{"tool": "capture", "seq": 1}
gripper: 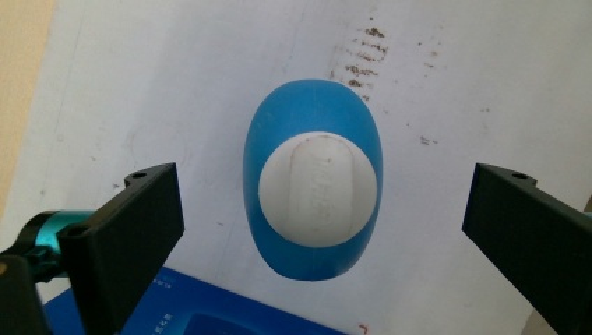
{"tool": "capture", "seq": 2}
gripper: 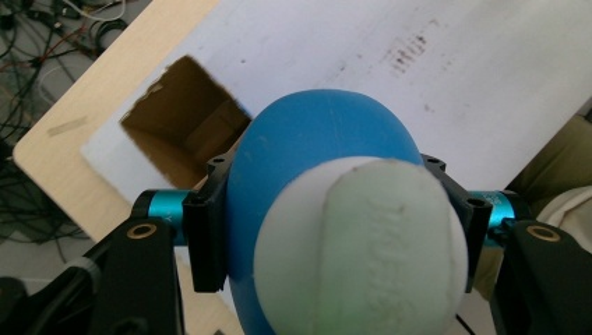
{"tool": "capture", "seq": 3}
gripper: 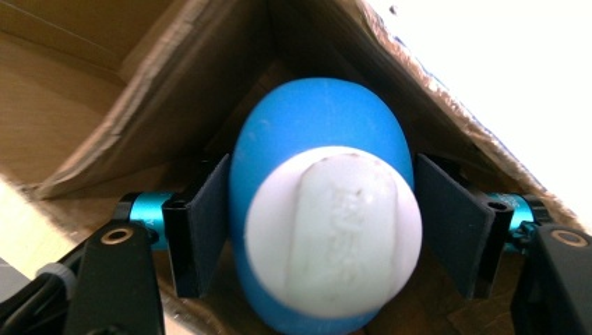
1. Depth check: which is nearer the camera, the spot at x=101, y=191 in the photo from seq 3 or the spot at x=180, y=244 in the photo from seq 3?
The spot at x=180, y=244 in the photo from seq 3.
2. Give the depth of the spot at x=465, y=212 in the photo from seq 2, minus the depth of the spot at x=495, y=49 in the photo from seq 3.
-154 millimetres.
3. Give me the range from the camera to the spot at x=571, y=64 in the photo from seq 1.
258 millimetres.
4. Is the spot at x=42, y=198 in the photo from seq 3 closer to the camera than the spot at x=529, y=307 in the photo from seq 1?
Yes.
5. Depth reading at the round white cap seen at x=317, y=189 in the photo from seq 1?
74 millimetres.
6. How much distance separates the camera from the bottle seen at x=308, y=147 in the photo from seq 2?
81 millimetres.
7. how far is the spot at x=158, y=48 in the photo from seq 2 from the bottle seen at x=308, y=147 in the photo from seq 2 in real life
485 millimetres.
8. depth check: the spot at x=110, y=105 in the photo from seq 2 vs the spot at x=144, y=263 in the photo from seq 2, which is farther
The spot at x=110, y=105 in the photo from seq 2.
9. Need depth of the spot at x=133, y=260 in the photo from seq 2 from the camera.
63 millimetres.
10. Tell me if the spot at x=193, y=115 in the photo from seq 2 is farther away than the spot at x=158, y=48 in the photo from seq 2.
No.
